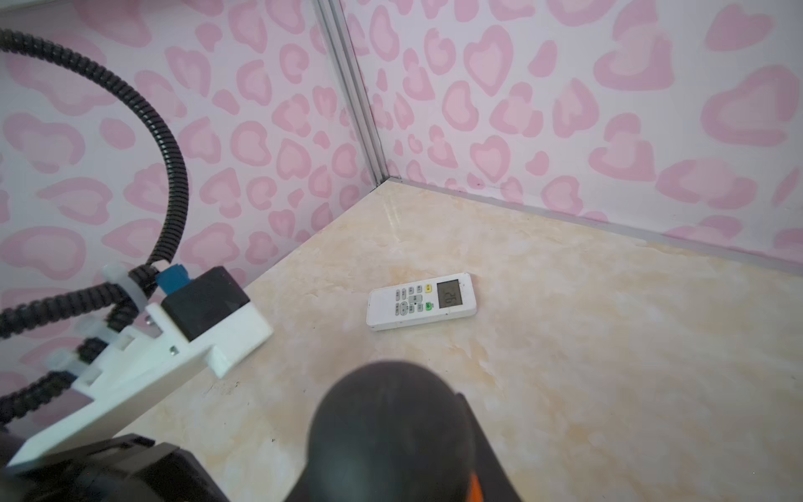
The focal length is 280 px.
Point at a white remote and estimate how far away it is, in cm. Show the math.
Position in the image: (430, 300)
Endpoints: (367, 311), (473, 293)
Size in the image = √((473 - 367)² + (311 - 293)²) = 108 px
Physical size ≈ 13.0 cm
Distance = focal length · physical size / size in the image = 280 · 13.0 / 108 = 33.7 cm
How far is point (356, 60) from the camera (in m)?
0.549
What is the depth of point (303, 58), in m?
0.515
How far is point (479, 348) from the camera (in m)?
0.291
